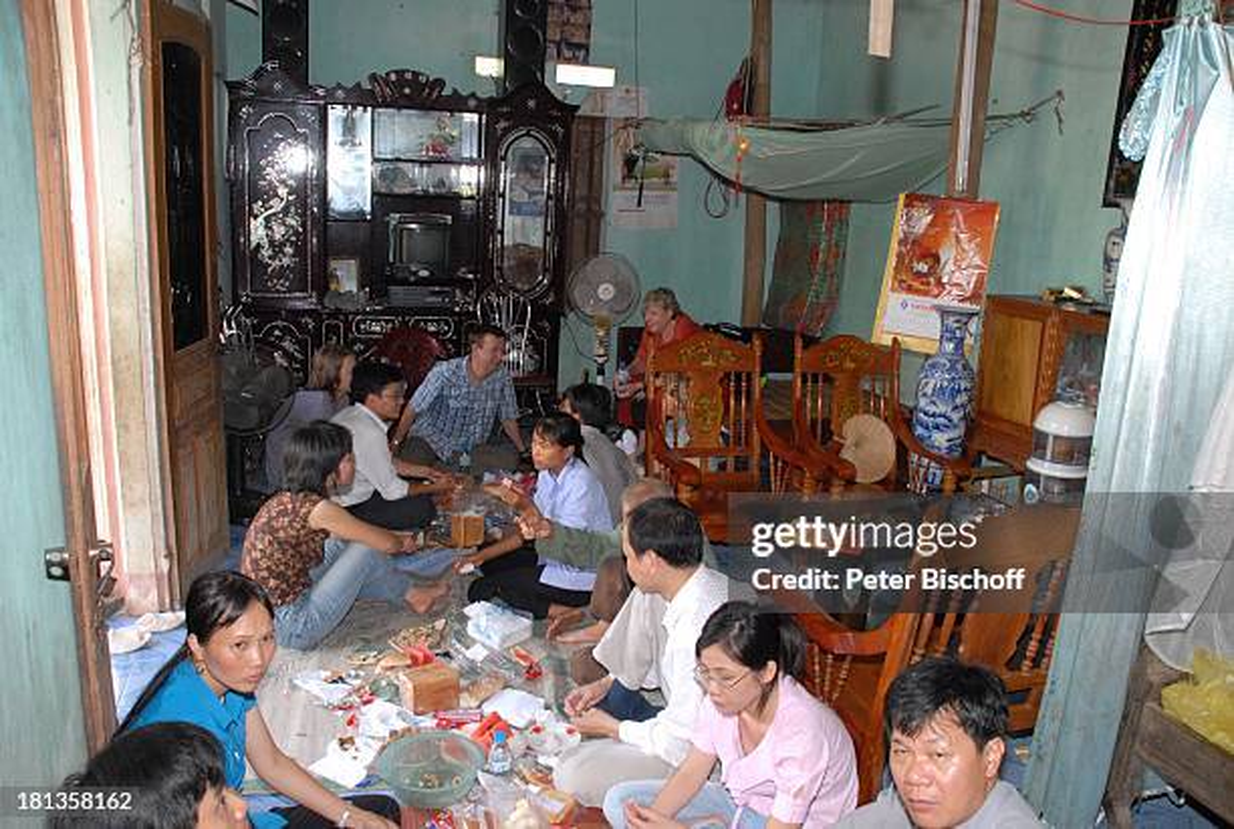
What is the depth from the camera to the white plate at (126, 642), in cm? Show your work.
Edges: (108, 642), (152, 636)
Physical size across the view ≈ 16.2 cm
Size in pixels = √((152 − 108)² + (642 − 636)²) = 44 px
Focal length ≈ 980 px
Depth = focal length × physical size ÷ size in pixels = 980 × 16.2 ÷ 44 = 360.8 cm
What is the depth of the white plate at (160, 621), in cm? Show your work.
Edges: (136, 624), (183, 619)
Physical size across the view ≈ 18.2 cm
Size in pixels = √((183 − 136)² + (624 − 619)²) = 47 px
Depth = focal length × physical size ÷ size in pixels = 980 × 18.2 ÷ 47 = 379.5 cm
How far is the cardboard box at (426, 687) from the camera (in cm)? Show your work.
Edges: (399, 687), (460, 687)
Physical size across the view ≈ 20.4 cm
Size in pixels = 460 − 399 = 61 px
Depth = focal length × physical size ÷ size in pixels = 980 × 20.4 ÷ 61 = 327.7 cm
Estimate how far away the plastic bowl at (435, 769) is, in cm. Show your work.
Edges: (372, 769), (482, 769)
Physical size across the view ≈ 31.2 cm
Size in pixels = 482 − 372 = 110 px
Depth = focal length × physical size ÷ size in pixels = 980 × 31.2 ÷ 110 = 278.0 cm
